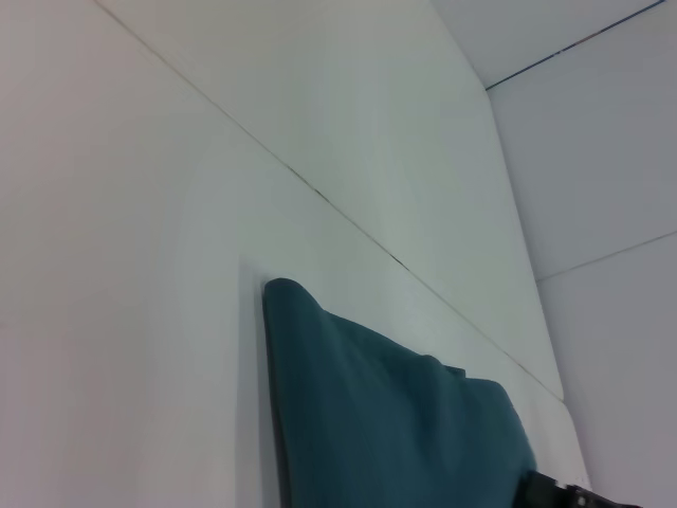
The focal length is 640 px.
Question: Between the shirt at x=391, y=423 and the spot at x=461, y=141, what's the distance in centimeters? Just the number.
Answer: 56.5

Question: camera to the spot at x=573, y=106 distance pls
In centimeters, please. Just the number.
Answer: 100.4

Question: Estimate the camera's range to the spot at x=505, y=254. In centimeters, please. Just the number.
Answer: 83.2

Question: What depth would a depth sensor at the camera report for the shirt at x=391, y=423 in centimeters? Just the number.
Answer: 34.8

Question: Which is the far one, the spot at x=598, y=359 or the spot at x=372, y=215?
Answer: spot at x=598, y=359

Question: Which is nearest the camera out of the spot at x=140, y=248 and the spot at x=205, y=223?
Answer: spot at x=140, y=248

Question: what depth is the spot at x=461, y=141 at
In centimeters, please. Just the number.
Answer: 84.0

